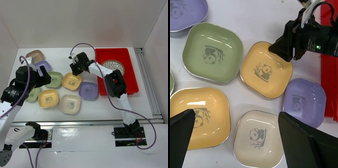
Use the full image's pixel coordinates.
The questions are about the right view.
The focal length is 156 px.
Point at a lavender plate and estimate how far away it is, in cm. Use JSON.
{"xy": [304, 102], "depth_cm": 49.0}
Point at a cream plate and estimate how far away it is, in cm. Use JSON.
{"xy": [259, 138], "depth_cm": 43.5}
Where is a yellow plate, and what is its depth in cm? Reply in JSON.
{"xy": [200, 116], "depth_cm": 39.4}
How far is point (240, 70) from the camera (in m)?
0.422
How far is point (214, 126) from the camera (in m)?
0.400
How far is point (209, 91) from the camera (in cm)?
38.5
